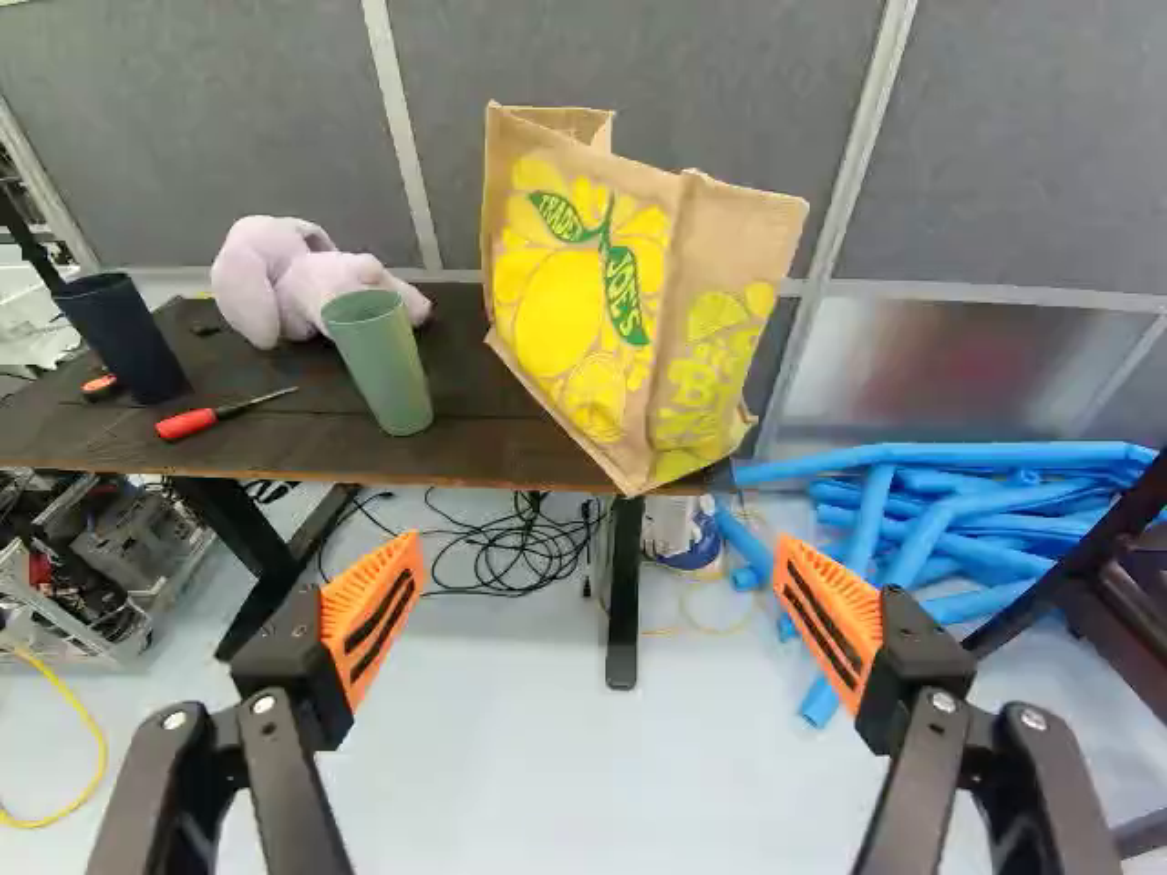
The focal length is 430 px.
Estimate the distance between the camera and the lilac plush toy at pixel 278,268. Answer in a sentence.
The depth of the lilac plush toy at pixel 278,268 is 65.5 cm.
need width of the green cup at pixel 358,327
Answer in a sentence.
To fit around the green cup at pixel 358,327, the fingers should spread 7.6 cm.
